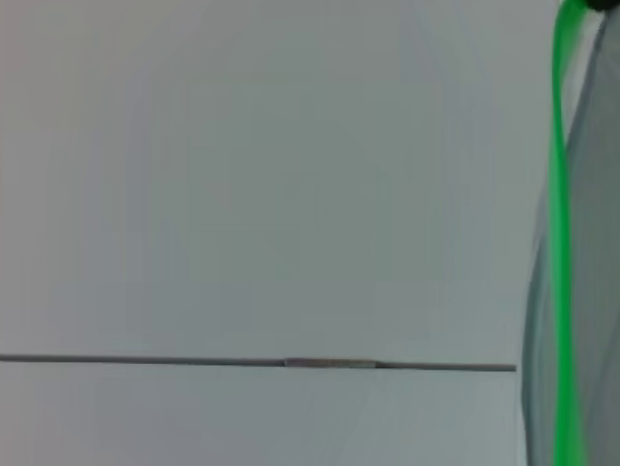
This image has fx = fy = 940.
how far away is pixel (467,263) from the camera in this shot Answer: Around 48.3 cm
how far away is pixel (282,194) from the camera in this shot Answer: Around 48.8 cm
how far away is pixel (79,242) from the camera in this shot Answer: Around 47.6 cm
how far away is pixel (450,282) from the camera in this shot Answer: Around 48.0 cm
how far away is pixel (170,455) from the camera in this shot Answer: Around 45.2 cm
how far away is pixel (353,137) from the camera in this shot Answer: Around 49.7 cm
